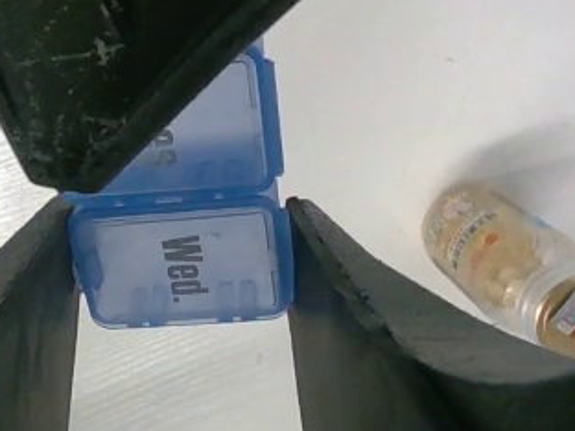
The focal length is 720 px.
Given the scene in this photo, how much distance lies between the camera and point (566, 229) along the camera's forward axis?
41.4 centimetres

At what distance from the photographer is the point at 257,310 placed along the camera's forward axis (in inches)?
5.39

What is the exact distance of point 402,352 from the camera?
75mm

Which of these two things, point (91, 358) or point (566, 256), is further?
point (91, 358)

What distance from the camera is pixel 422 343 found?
7.9 cm

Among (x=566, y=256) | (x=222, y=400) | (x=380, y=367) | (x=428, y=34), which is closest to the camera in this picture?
(x=380, y=367)

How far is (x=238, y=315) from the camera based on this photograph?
13.8 cm

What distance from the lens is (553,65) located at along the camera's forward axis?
37.6 centimetres

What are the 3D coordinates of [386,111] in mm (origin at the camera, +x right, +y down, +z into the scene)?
(48, -52, 363)

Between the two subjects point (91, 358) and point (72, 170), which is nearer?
point (72, 170)

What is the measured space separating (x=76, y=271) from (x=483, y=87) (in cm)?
28.9

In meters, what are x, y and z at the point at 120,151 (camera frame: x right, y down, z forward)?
(-0.022, -0.008, 0.092)

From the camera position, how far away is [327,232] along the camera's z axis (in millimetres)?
122

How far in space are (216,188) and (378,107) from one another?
250 mm

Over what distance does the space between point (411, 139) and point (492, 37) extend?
63 millimetres

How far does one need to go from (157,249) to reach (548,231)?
0.257m

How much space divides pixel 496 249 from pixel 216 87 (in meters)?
0.252

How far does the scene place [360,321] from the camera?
0.087 meters

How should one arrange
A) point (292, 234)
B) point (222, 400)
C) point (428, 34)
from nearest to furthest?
1. point (292, 234)
2. point (428, 34)
3. point (222, 400)

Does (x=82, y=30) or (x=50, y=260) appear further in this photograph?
(x=50, y=260)

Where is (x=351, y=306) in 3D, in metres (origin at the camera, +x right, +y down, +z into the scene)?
(0.008, 0.011, 0.092)

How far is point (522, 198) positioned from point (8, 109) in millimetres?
348

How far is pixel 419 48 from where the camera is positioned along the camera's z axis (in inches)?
14.00
